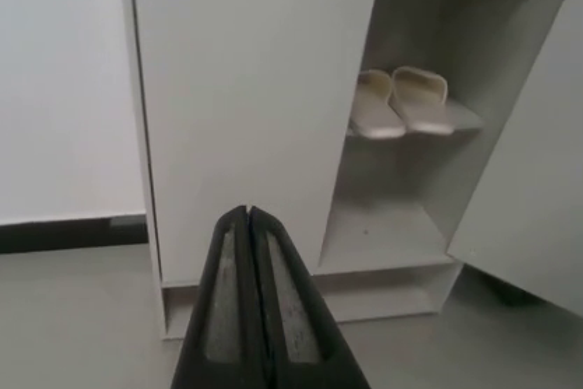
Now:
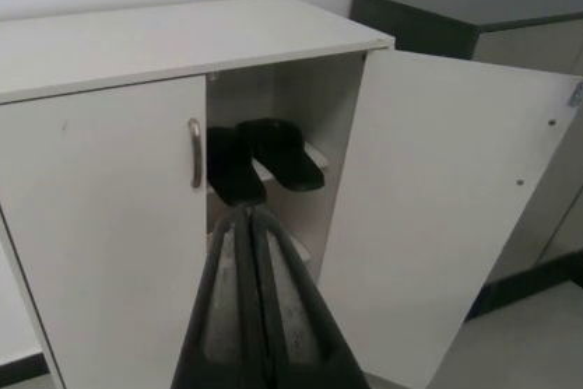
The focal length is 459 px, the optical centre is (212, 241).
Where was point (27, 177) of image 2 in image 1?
out of view
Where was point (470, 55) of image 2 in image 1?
out of view
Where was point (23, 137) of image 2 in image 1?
out of view
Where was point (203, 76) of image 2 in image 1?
out of view
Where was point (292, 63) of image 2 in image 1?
out of view
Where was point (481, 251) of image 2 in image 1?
out of view
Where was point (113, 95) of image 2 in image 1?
out of view
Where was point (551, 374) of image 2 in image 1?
out of view
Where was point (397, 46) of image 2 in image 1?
out of view
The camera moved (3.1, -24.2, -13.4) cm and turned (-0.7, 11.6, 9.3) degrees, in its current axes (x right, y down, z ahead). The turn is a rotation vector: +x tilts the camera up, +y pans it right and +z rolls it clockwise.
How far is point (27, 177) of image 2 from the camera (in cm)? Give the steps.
Match in image 1: out of view, so can't triangulate
Estimated depth ≈ 41.7 cm
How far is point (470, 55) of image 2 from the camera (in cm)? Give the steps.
Match in image 1: out of view, so can't triangulate
Estimated depth ≈ 56.6 cm
